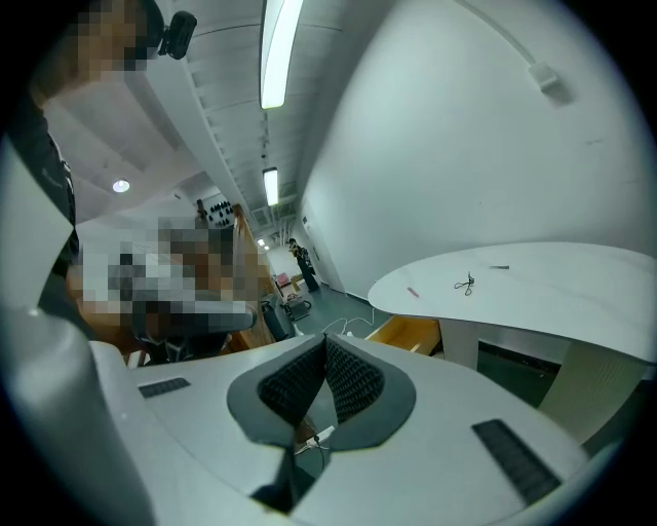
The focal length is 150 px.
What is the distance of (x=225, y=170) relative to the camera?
1491 millimetres

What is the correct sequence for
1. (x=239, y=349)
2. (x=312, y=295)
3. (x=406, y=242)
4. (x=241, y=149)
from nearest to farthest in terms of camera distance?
1. (x=239, y=349)
2. (x=406, y=242)
3. (x=241, y=149)
4. (x=312, y=295)

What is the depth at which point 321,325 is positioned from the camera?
223.7 cm

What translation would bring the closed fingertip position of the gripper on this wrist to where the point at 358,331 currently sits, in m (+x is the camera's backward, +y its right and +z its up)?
(-1.627, 0.359, -0.781)

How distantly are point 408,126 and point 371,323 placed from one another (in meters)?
1.900

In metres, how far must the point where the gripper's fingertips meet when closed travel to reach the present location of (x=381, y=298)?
0.604

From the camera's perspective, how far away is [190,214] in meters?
3.350

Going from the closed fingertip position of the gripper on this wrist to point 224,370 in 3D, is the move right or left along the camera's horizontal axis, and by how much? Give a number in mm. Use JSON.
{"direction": "left", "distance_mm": 39}

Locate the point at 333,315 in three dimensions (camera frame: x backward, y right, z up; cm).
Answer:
(-240.9, 6.4, -88.1)

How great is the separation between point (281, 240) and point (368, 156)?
4.168 metres

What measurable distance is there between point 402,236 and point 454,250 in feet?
1.394

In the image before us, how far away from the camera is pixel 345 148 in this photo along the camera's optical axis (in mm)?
1265

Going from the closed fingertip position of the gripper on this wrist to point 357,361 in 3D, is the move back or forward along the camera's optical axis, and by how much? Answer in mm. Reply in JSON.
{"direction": "back", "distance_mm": 30}

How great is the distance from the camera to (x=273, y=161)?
6.783 feet

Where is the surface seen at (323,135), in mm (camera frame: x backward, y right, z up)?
(-1433, -57, 1385)

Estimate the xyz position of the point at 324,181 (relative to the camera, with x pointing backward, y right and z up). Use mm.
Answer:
(-1911, -55, 1049)

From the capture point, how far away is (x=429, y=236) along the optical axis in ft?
3.007

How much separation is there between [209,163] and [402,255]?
2139 millimetres

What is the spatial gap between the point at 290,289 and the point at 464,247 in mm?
4433

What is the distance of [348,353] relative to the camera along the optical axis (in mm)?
85

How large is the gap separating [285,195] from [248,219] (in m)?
1.078

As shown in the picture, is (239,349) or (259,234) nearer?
(239,349)

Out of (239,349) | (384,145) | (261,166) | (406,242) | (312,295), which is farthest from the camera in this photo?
(312,295)

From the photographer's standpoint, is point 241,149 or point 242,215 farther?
point 242,215

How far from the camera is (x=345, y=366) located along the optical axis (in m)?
0.084

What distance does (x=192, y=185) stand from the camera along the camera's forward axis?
334.4cm

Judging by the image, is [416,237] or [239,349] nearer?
[239,349]
